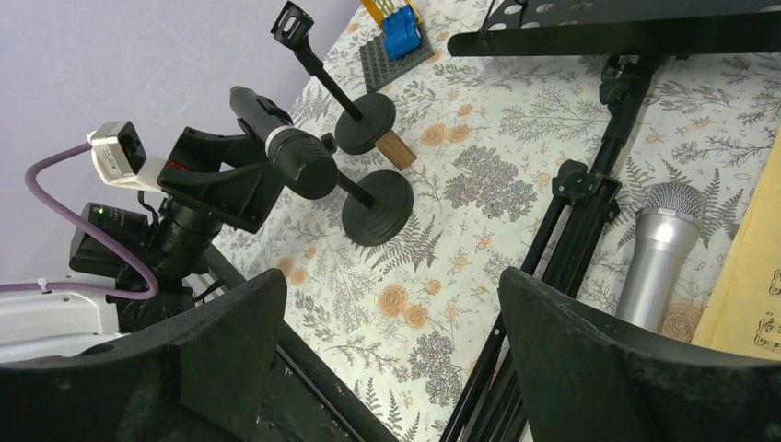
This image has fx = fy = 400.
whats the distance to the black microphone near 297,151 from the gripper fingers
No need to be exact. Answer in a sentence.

Measured from the fingertips, the black microphone near 297,151 is 19 cm away.

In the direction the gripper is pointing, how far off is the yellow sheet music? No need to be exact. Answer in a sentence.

Projected onto the approach axis, the distance from the fingertips to the yellow sheet music comes to 5 cm.

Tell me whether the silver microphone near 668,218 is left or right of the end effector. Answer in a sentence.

Measured against the claw, the silver microphone near 668,218 lies right.

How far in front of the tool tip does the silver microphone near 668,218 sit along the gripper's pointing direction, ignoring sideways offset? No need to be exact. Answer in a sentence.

The approach-axis offset between the TCP and the silver microphone near 668,218 is 13 cm.

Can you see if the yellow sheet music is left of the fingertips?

No.

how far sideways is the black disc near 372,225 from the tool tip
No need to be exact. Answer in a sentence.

The off-center distance of the black disc near 372,225 from the gripper centerline is 3 cm left.

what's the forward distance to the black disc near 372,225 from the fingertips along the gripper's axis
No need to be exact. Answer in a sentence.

Counting only the direction the gripper points, the black disc near 372,225 is ahead of the jaw tips by 26 cm.

